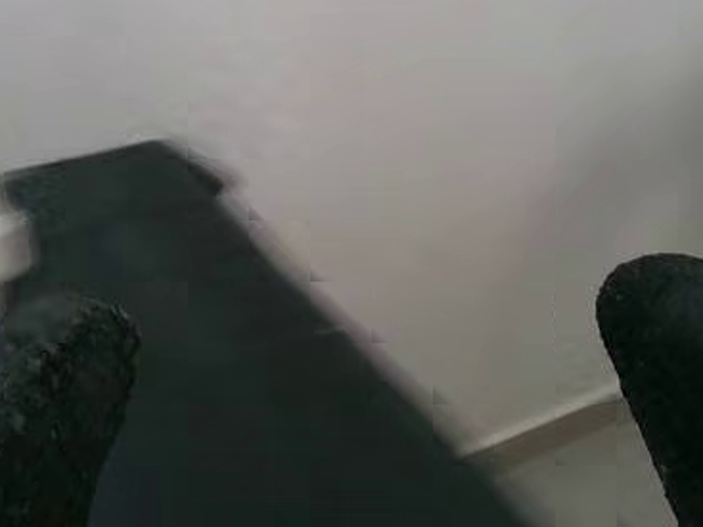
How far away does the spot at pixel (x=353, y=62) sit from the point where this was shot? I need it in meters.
0.823 m.
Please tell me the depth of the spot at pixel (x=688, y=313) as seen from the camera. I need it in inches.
3.3 in.
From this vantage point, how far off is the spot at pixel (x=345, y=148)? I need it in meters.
0.856 m.
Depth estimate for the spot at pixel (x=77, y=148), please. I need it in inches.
29.5 in.
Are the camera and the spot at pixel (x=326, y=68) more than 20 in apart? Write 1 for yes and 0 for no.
1
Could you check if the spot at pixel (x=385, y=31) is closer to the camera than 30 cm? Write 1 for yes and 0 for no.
0
